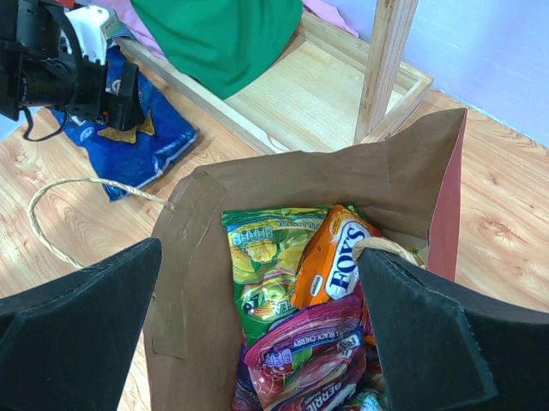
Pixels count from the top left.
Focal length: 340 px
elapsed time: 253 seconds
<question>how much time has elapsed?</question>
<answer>253 seconds</answer>
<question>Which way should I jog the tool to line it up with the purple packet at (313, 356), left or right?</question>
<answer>Right</answer>
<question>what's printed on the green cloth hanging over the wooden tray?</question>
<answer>nothing seems to be printed on it, the green cloth looks plain.</answer>
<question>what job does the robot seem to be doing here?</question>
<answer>it looks like it's packing snack packets into a paper bag, or taking them out.</answer>
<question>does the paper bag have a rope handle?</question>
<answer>yes, it does</answer>
